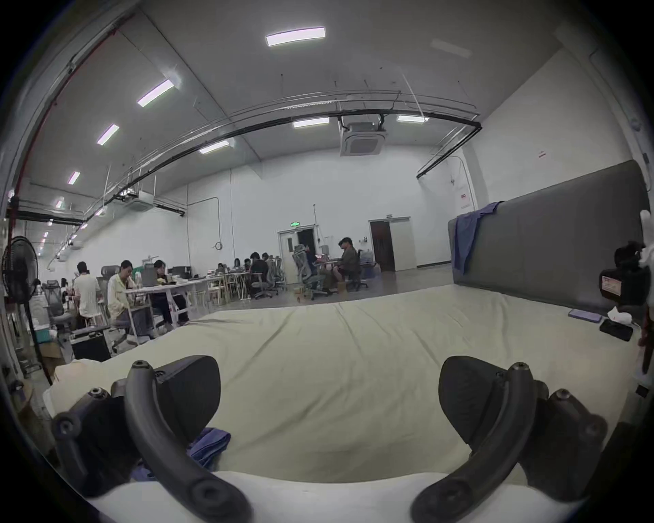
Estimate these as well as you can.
Q1. Need the farther of pixel [348, 246] and pixel [267, 422] from the camera.
A1. pixel [348, 246]

Q2. Quick one: how much further out is pixel [363, 189] than pixel [313, 266]?
A2. 2.99 m

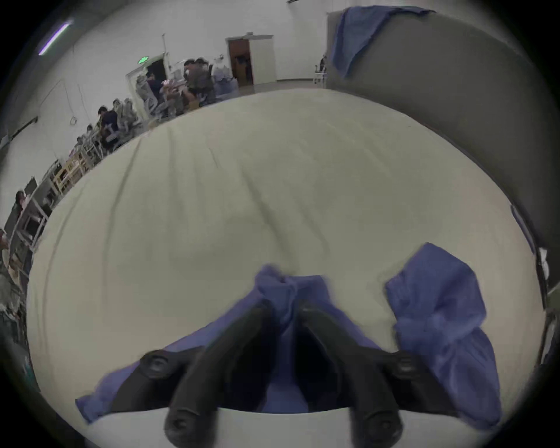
Q3. Need the farther of pixel [257, 239] and pixel [167, 118] from the camera.
A3. pixel [167, 118]

Q4. Quick one: how much further out is pixel [220, 92] than pixel [352, 180]?
A4. 3.62 m

